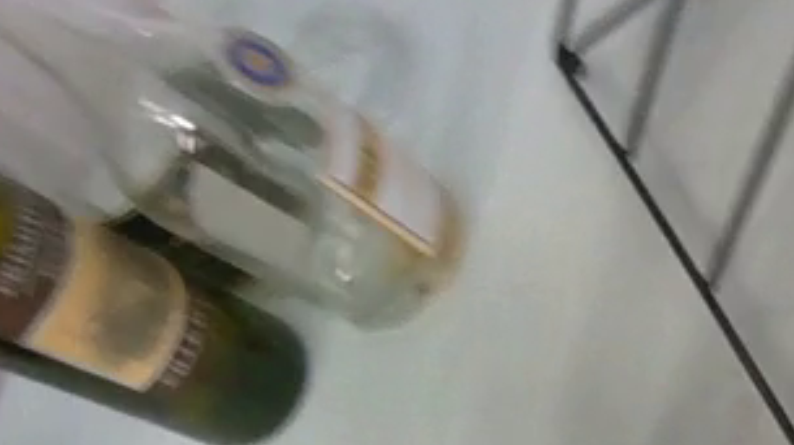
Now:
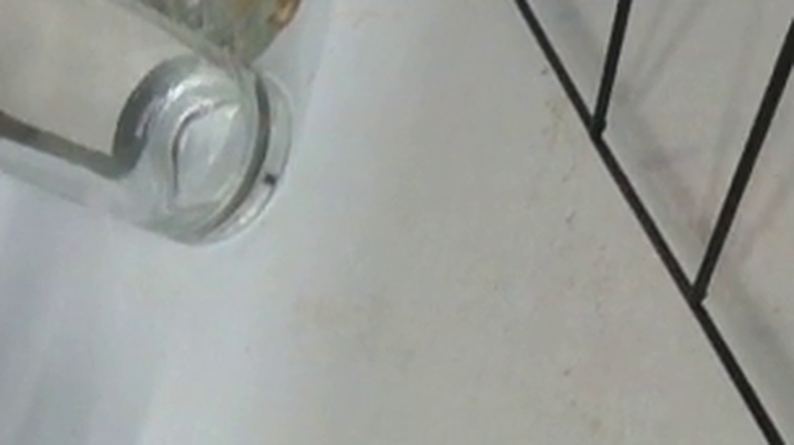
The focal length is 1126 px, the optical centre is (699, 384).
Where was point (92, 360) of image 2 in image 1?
out of view
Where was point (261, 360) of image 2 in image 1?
out of view
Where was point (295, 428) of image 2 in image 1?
out of view
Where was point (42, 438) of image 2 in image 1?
out of view
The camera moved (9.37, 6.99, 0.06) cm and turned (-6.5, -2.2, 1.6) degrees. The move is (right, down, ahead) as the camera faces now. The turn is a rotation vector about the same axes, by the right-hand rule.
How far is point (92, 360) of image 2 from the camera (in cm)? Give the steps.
Same point in image 1: out of view, so can't triangulate
Estimated depth ≈ 56.3 cm
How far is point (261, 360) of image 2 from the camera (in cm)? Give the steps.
Same point in image 1: out of view, so can't triangulate
Estimated depth ≈ 50.5 cm
